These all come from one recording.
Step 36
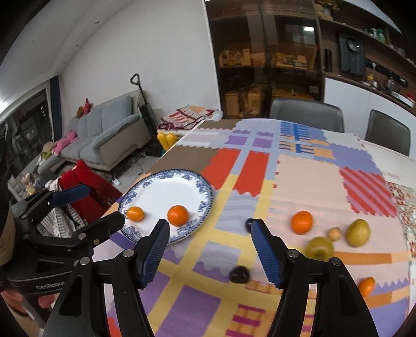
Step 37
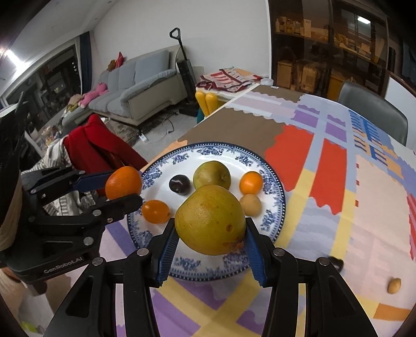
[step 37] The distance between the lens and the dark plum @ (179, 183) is 0.212 m.
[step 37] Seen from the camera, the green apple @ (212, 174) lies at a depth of 0.190 m.
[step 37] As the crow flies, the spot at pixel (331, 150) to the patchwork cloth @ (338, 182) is 0.084 m.
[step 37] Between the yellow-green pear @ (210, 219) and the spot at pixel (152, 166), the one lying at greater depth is the spot at pixel (152, 166).
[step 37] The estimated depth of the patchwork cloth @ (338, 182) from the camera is 0.206 m.
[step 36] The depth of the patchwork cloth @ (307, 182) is 0.329 m.
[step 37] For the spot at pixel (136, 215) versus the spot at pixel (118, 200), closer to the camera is the spot at pixel (118, 200).
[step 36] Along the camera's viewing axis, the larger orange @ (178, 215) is 0.269 m out.
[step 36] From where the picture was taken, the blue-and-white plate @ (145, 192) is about 0.371 m away.
